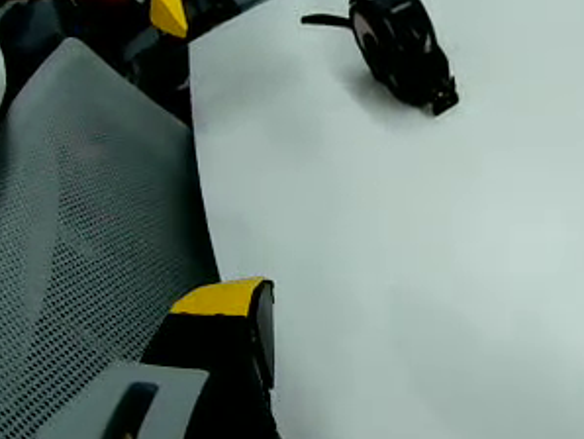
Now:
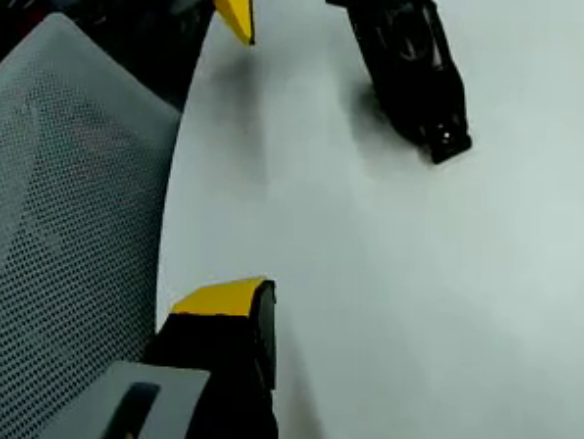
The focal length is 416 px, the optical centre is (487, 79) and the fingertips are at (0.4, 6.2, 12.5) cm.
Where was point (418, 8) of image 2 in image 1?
[415, 4]
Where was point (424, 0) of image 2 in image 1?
[416, 0]
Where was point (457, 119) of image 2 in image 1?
[447, 83]
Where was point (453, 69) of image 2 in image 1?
[439, 50]
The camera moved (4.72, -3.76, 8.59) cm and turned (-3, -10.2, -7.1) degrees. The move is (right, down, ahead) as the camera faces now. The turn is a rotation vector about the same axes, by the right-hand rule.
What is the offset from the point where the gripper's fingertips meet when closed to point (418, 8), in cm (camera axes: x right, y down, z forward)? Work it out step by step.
Match in image 1: (415, 4)
Lens distortion: small
Corrected for the turn = (415, 4) rotated by (3, 10.2, 7.1) degrees = (500, -21)
Shift in x = 500 - 418 = 82 px
Pixels from centre = 500 - 487 = 13 px
Depth = (focal length · move right - pixels from centre · move ahead) / shift = (416 · 4.72 - 13 · 8.59) / 82 = (1963.52 - 111.67) / 82 = 1851.85 / 82 = 22.6 cm
Right of the camera = (x - centre x) · depth / focal length = (418 - 487) · 22.6 / 416 = -3.7 cm
Down from the camera = (y - centre y) · depth / focal length = (8 - 79) · 22.6 / 416 = -3.9 cm
From the fingertips = (right, down, depth) - fingertips = (-3.7, -3.9, 22.6) - (0.4, 6.2, 12.5) = (-4.1, -10.1, 10.1) cm
Between the fingers? no
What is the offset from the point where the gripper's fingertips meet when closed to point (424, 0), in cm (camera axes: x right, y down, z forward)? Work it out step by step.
Match in image 1: (416, 0)
Lens distortion: small
Corrected for the turn = (416, 0) rotated by (3, 10.2, 7.1) degrees = (502, -25)
Shift in x = 502 - 424 = 78 px
Pixels from centre = 502 - 487 = 15 px
Depth = (focal length · move right - pixels from centre · move ahead) / shift = (416 · 4.72 - 15 · 8.59) / 78 = (1963.52 - 128.85) / 78 = 1834.67 / 78 = 23.5 cm
Right of the camera = (x - centre x) · depth / focal length = (424 - 487) · 23.5 / 416 = -3.6 cm
Down from the camera = (y - centre y) · depth / focal length = (0 - 79) · 23.5 / 416 = -4.5 cm
From the fingertips = (right, down, depth) - fingertips = (-3.6, -4.5, 23.5) - (0.4, 6.2, 12.5) = (-4.0, -10.7, 11.0) cm
Between the fingers? no
